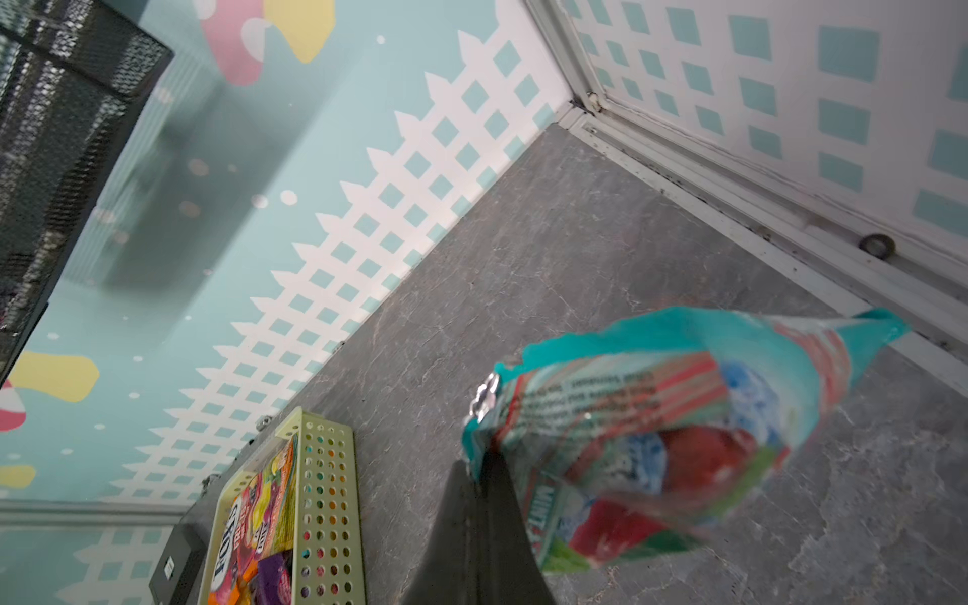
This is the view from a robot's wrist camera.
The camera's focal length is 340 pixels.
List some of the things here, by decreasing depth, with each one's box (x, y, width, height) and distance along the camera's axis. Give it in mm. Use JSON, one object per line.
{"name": "black box", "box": [149, 523, 57, 82], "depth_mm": 618}
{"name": "light green plastic basket", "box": [198, 408, 168, 197], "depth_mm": 340}
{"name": "purple candy wrapper", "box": [257, 550, 35, 55], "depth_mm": 333}

